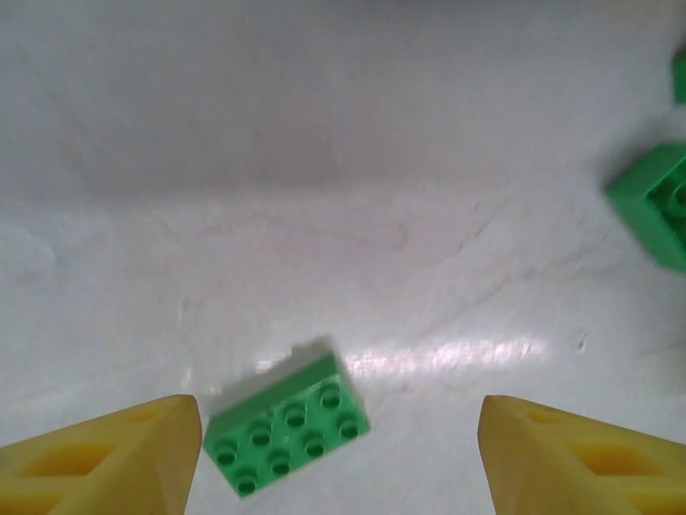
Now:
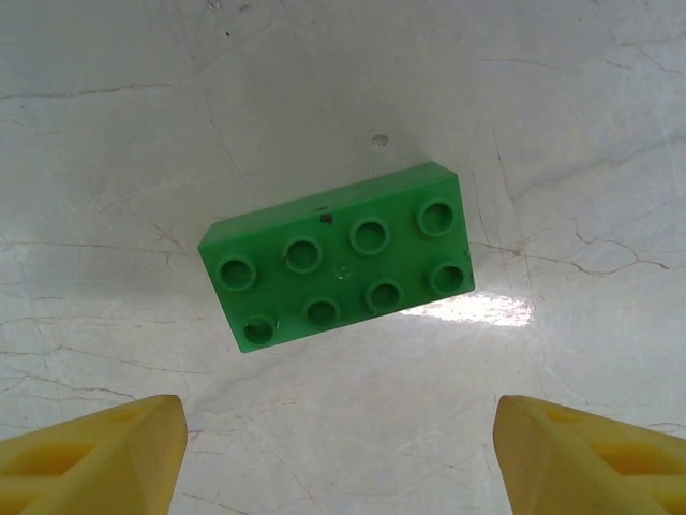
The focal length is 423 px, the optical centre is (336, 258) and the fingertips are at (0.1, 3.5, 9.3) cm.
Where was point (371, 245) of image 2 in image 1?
[299, 421]
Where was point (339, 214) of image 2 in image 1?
[276, 408]
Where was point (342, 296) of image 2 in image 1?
[290, 454]
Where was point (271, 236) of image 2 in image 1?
[241, 429]
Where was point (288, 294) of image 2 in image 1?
[259, 460]
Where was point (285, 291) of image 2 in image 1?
[256, 458]
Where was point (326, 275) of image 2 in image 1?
[277, 444]
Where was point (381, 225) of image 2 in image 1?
[300, 410]
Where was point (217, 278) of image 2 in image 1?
[216, 460]
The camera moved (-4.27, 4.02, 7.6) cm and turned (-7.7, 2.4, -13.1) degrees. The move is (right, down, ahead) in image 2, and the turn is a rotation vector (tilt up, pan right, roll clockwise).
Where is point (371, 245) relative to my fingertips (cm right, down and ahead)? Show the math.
In image 1: (299, 421)
Lens distortion: small
Corrected for the turn = (299, 421) rotated by (7.7, -2.4, 13.1) degrees = (254, 346)
Shift in x = 254 - 371 = -117 px
Pixels from centre = 254 - 336 = -82 px
Depth = (focal length * move right - pixels from centre * move ahead) / shift = (423 * (-4.27) - (-82) * 7.6) / (-117) = (-1806.21 - (-623.2)) / (-117) = -1183.01 / (-117) = 10.1 cm
Right of the camera = (x - centre x) * depth / focal length = (371 - 336) * 10.1 / 423 = 0.8 cm
Down from the camera = (y - centre y) * depth / focal length = (245 - 258) * 10.1 / 423 = -0.3 cm
Offset = (right, down, depth) - fingertips = (0.8, -0.3, 10.1) - (0.1, 3.5, 9.3) = (0.7, -3.8, 0.8) cm
Between the fingers? no
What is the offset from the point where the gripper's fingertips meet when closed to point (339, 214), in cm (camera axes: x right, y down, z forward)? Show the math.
In image 1: (276, 408)
Lens distortion: small
Corrected for the turn = (276, 408) rotated by (7.7, -2.4, 13.1) degrees = (235, 329)
Shift in y = 329 - 214 = 115 px
Pixels from centre = 329 - 258 = 71 px
Depth = (focal length * move down - pixels from centre * move ahead) / shift = (423 * 4.02 - 71 * 7.6) / 115 = (1700.46 - 539.6) / 115 = 1160.86 / 115 = 10.1 cm
Right of the camera = (x - centre x) * depth / focal length = (339 - 336) * 10.1 / 423 = 0.1 cm
Down from the camera = (y - centre y) * depth / focal length = (214 - 258) * 10.1 / 423 = -1.1 cm
Offset = (right, down, depth) - fingertips = (0.1, -1.1, 10.1) - (0.1, 3.5, 9.3) = (0.0, -4.6, 0.8) cm
Between the fingers? no
